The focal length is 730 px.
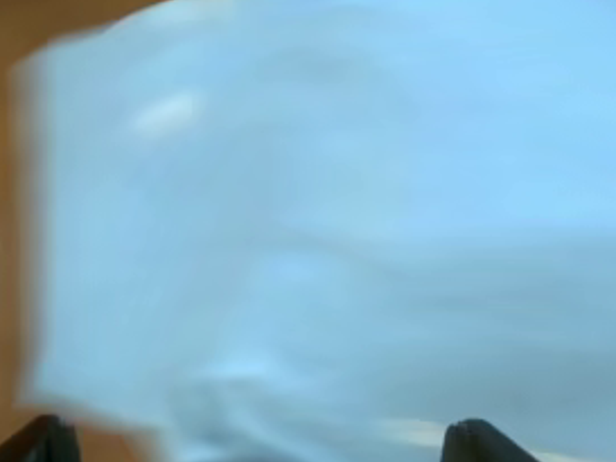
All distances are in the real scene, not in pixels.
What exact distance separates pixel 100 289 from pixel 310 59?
0.508 feet

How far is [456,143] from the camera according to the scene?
295 millimetres

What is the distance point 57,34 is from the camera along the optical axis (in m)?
0.396

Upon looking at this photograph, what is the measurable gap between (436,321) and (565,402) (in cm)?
5.3

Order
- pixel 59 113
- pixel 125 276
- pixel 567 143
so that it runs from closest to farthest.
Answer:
pixel 567 143, pixel 125 276, pixel 59 113

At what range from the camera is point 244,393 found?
320 millimetres

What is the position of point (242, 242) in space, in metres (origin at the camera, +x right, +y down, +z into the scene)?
(-0.030, 0.005, 0.333)

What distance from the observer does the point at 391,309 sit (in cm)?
29.8

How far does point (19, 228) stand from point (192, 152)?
4.62 inches

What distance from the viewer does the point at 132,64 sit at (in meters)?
0.371

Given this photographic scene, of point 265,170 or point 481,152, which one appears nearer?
point 481,152

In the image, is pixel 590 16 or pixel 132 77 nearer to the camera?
pixel 590 16

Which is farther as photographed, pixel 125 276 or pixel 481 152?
pixel 125 276

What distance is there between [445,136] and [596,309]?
0.086m

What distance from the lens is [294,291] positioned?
0.318 metres

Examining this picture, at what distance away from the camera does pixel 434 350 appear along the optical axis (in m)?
0.289

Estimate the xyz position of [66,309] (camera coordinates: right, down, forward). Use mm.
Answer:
(-125, 41, 373)

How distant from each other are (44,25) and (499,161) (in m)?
0.267

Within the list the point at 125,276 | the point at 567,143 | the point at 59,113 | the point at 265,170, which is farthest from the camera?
the point at 59,113

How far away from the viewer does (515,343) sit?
27.8 centimetres

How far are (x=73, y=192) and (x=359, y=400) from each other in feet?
0.614

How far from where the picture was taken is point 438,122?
0.299 meters

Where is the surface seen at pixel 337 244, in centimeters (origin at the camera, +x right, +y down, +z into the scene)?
(1.2, 0.5, 31.3)
